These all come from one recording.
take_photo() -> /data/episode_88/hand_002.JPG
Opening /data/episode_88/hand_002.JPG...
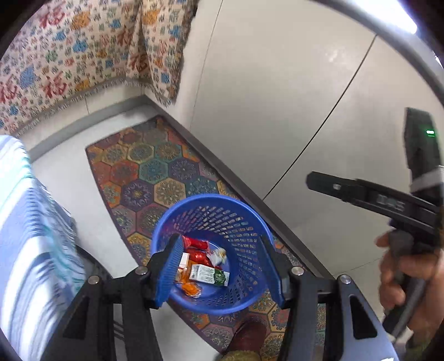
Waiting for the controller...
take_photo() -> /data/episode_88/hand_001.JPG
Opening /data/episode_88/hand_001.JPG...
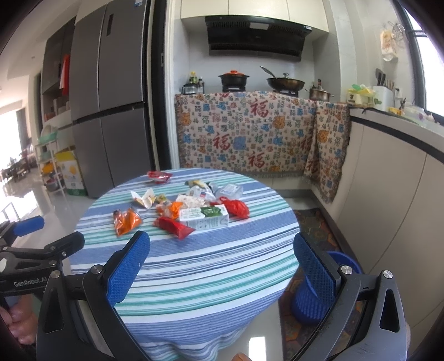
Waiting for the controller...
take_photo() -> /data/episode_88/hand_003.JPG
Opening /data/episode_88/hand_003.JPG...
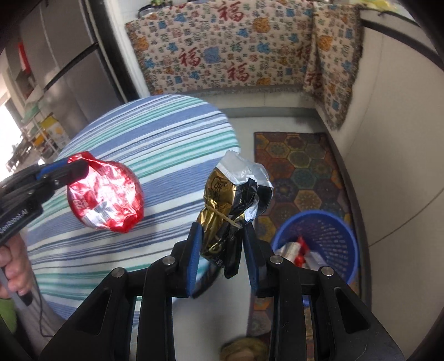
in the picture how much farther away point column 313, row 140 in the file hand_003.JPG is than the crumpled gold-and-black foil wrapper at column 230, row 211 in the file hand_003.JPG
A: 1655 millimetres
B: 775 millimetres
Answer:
B: 775 millimetres
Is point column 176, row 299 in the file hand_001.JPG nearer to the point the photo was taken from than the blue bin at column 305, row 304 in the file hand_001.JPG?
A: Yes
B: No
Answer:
A: Yes
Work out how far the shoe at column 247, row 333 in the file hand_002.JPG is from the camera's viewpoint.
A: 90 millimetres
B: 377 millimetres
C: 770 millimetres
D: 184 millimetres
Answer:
B: 377 millimetres
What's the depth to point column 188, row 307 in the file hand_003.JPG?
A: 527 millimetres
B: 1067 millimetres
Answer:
A: 527 millimetres
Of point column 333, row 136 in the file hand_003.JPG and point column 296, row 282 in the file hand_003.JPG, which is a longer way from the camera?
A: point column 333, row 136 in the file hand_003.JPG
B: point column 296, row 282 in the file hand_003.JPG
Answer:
A: point column 333, row 136 in the file hand_003.JPG
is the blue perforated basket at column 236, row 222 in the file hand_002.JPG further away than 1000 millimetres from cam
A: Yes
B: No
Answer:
B: No
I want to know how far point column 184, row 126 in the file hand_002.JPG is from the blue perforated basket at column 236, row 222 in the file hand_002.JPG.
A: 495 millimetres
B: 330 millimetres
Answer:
A: 495 millimetres
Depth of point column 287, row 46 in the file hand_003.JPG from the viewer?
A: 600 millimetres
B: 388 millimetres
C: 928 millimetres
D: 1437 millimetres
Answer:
A: 600 millimetres
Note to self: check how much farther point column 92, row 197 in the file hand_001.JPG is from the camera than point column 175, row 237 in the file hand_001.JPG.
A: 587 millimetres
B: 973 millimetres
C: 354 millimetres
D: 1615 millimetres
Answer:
B: 973 millimetres
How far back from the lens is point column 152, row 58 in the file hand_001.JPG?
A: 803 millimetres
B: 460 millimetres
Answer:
A: 803 millimetres
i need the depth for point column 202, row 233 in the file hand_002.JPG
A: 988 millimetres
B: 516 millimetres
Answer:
B: 516 millimetres
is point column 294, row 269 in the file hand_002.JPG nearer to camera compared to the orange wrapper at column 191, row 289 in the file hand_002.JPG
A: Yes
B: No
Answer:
A: Yes
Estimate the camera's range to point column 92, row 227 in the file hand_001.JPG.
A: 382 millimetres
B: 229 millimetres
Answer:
A: 382 millimetres
